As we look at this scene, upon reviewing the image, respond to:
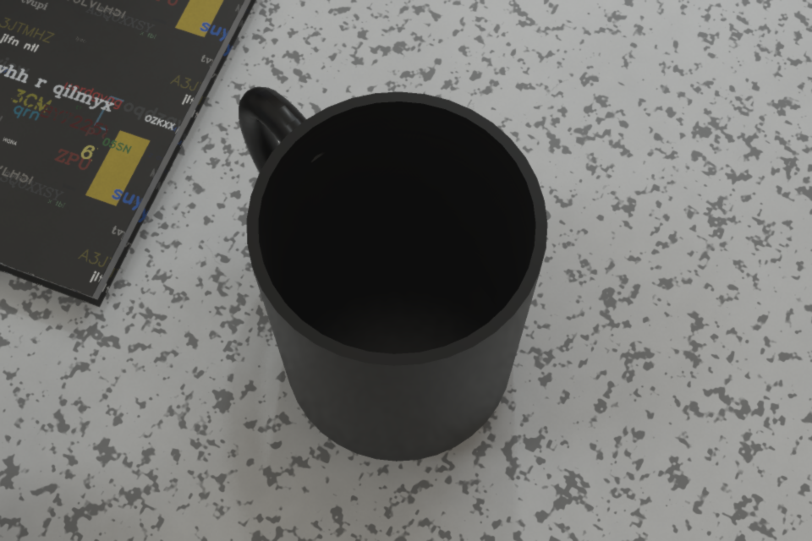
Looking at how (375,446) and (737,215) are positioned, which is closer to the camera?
(375,446)

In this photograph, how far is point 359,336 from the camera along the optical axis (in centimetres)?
38.3

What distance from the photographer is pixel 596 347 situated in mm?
386

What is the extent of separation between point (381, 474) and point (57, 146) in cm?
16.2

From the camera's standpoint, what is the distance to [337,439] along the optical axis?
367 mm

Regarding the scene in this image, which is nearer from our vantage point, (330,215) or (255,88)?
(255,88)

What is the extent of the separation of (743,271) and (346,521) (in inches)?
6.34

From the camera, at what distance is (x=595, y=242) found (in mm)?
401

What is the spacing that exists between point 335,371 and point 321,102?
157 millimetres

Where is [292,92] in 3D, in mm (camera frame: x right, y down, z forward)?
(-42, -66, 424)

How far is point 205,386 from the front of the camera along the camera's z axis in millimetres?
381

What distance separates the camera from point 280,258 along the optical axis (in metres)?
0.334

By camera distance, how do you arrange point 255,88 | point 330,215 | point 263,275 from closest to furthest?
1. point 263,275
2. point 255,88
3. point 330,215

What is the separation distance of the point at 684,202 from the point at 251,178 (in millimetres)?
155

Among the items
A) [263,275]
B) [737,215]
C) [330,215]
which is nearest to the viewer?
[263,275]

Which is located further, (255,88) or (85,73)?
(85,73)

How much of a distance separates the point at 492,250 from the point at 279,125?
0.266ft

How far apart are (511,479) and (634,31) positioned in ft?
0.588

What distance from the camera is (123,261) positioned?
0.398m

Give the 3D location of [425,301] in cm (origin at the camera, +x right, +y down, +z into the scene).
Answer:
(0.7, 1.0, 38.8)

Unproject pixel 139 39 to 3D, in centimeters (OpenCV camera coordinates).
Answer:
(-9.8, -8.5, 42.0)

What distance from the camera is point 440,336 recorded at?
1.258ft

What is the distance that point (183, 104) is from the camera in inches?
16.11
